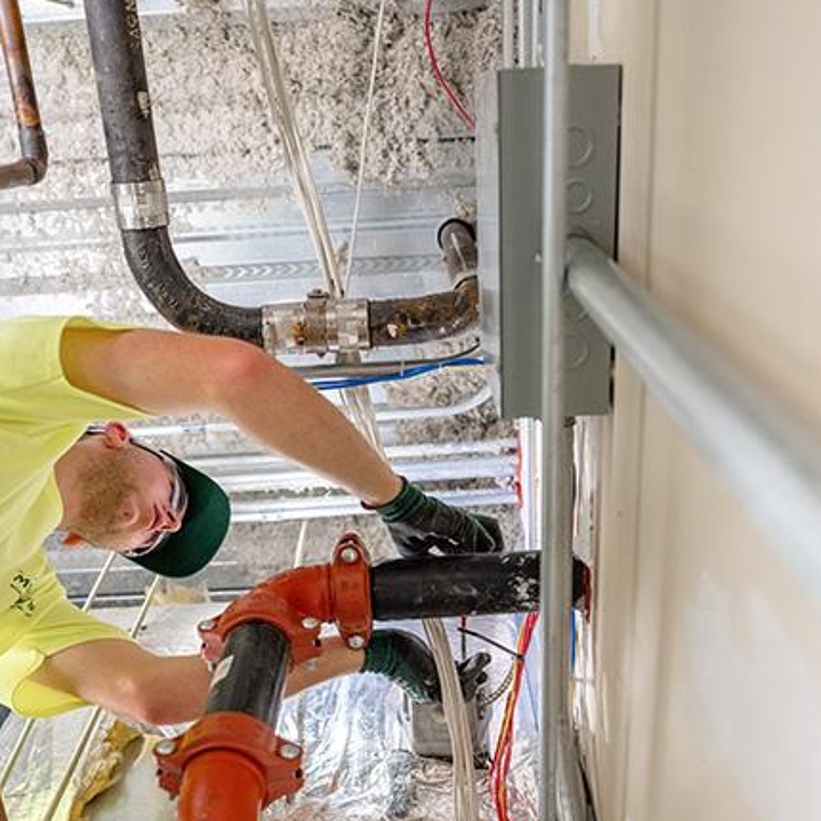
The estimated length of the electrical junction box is 0.3 meters.
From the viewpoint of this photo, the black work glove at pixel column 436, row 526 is 1.9 meters away.
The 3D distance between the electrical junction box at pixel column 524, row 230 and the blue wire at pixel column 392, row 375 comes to 1.1 meters.
